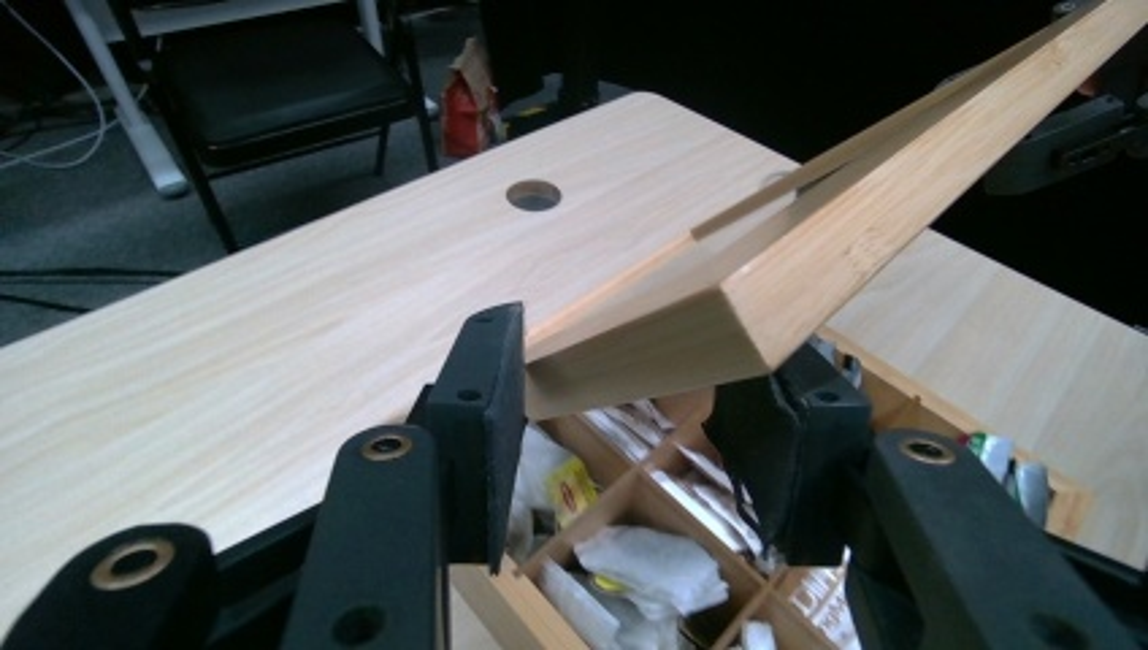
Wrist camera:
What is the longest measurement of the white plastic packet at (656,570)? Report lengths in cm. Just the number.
6.1
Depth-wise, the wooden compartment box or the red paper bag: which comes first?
wooden compartment box
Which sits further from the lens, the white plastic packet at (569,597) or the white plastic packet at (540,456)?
white plastic packet at (540,456)
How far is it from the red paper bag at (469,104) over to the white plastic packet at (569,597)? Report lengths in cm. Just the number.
153.7
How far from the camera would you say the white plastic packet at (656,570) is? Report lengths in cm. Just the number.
22.8
